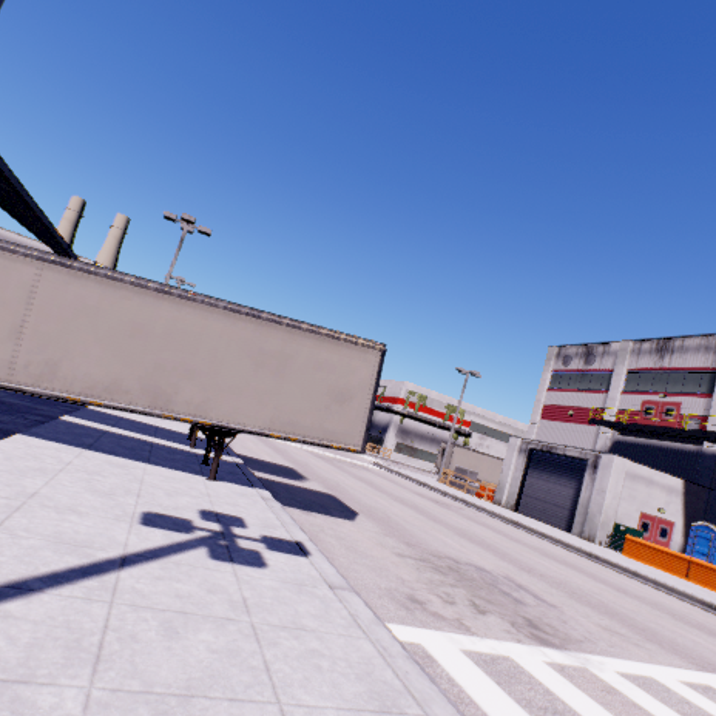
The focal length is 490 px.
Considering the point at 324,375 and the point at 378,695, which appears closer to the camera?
the point at 378,695

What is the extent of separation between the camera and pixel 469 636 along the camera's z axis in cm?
682

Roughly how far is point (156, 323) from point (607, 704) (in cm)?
1015

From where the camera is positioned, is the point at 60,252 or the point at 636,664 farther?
the point at 60,252

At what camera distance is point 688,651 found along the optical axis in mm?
9655

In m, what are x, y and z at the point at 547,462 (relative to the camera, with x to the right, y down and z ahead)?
(12.21, 6.77, 31.46)

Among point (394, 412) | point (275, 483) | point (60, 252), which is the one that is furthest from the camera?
point (394, 412)

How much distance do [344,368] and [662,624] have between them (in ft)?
32.4

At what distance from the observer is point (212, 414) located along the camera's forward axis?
11093 millimetres

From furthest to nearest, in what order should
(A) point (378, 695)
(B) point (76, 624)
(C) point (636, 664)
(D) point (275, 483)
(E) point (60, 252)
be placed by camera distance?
(E) point (60, 252) > (D) point (275, 483) > (C) point (636, 664) > (A) point (378, 695) > (B) point (76, 624)

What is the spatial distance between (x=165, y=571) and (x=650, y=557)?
2481 cm

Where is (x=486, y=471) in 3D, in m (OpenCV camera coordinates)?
(13.03, 11.52, 49.28)

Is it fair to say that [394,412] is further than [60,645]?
Yes

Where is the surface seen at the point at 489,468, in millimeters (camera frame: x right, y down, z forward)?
(13371, 11239, 49401)

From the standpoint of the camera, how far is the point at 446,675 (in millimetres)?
5368

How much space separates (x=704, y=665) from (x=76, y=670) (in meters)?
10.8

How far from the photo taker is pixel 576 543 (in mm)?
22820

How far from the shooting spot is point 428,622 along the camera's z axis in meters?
6.88

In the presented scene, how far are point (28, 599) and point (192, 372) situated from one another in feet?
24.0

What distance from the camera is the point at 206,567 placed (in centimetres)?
574

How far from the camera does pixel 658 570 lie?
72.2 feet

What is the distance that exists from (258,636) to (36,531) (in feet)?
9.13

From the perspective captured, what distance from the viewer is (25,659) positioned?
3.17m
